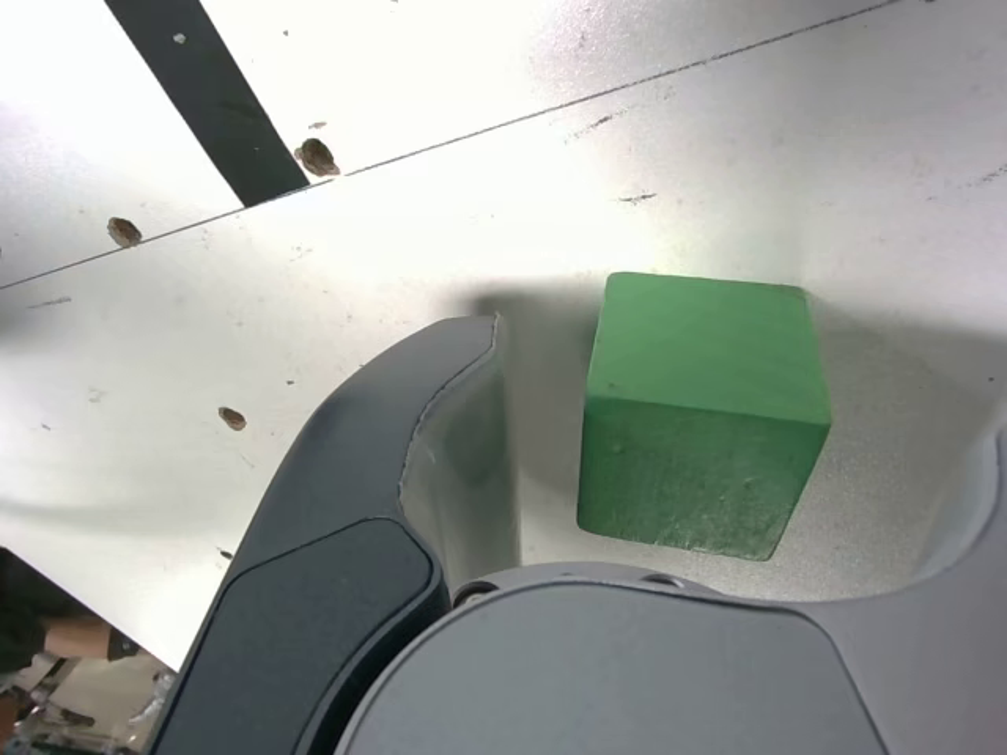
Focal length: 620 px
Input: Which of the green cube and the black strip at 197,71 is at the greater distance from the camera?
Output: For the green cube versus the black strip at 197,71, the deeper object is the black strip.
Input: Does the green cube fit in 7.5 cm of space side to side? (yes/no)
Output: yes
